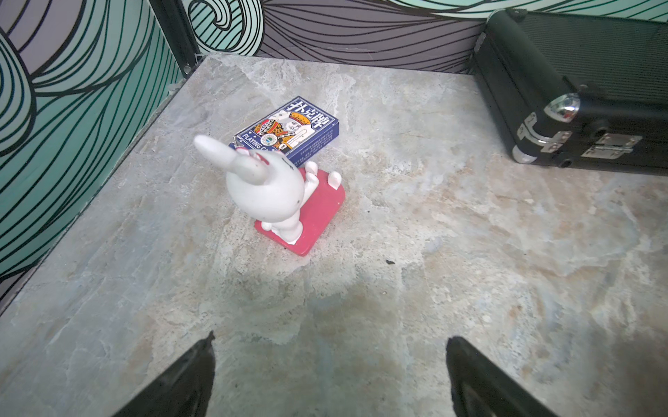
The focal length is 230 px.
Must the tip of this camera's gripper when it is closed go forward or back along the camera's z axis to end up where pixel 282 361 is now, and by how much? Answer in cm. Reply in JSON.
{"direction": "forward", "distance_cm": 5.4}

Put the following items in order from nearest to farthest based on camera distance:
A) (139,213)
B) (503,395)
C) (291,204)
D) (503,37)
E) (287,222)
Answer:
(503,395) < (291,204) < (287,222) < (139,213) < (503,37)

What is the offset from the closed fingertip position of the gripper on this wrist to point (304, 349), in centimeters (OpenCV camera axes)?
(-1.6, 3.3, 5.7)

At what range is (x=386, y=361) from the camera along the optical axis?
14.8 centimetres

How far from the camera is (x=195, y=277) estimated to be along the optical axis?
180mm

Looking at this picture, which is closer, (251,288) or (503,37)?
(251,288)

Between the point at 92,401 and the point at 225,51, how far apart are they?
437mm

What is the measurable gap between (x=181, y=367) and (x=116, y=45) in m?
0.377

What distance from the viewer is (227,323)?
162 millimetres

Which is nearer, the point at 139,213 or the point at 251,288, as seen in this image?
the point at 251,288

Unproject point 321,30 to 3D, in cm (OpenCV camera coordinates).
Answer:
(-1.1, -25.7, 35.1)

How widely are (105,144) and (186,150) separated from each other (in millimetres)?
107

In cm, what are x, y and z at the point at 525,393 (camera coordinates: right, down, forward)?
(5.5, 4.7, 6.5)

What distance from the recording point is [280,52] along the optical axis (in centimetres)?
37.8

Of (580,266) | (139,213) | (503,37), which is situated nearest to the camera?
(580,266)

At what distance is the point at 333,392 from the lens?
0.140 m

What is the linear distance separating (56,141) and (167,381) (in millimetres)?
297

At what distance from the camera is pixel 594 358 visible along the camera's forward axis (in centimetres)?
14.7

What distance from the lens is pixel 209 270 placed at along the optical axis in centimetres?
18.2

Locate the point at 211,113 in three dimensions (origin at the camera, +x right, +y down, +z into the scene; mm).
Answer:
(-148, -118, 296)

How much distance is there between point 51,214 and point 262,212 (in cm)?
25.7

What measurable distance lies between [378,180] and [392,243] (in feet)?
0.213

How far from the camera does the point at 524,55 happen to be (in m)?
0.240

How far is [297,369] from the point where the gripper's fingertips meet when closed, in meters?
0.069

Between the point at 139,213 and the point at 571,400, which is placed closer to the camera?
the point at 571,400

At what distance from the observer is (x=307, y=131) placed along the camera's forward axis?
23.9 centimetres

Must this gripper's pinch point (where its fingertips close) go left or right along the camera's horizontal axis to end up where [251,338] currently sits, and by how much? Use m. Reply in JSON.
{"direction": "left", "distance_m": 0.052}
